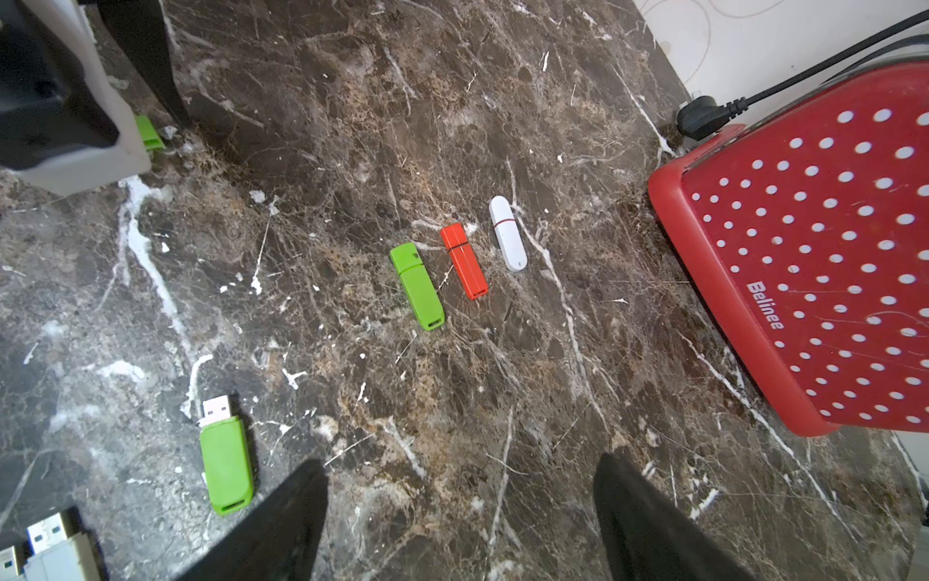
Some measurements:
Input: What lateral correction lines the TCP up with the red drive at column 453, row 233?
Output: Left 1.0cm
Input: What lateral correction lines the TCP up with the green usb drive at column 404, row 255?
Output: Left 4.3cm
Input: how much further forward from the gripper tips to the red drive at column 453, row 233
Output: About 17.6cm
